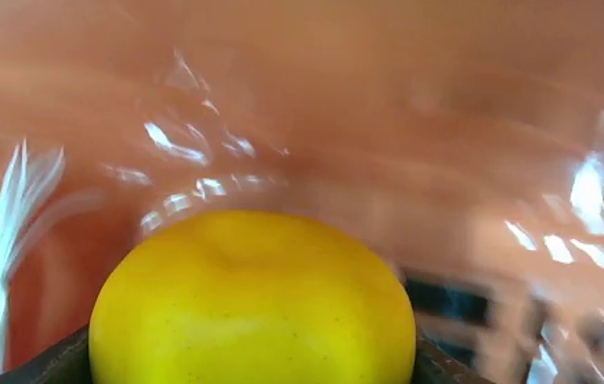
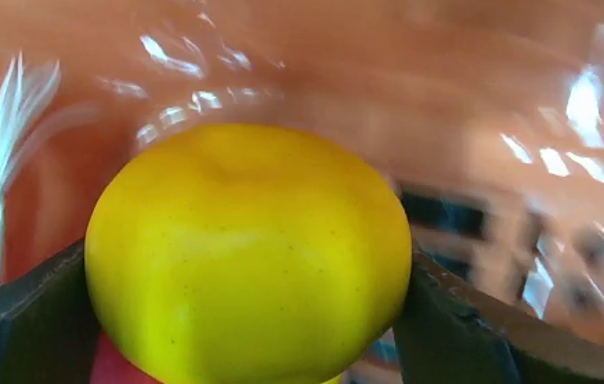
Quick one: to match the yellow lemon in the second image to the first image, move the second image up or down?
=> down
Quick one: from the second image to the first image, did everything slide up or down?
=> down
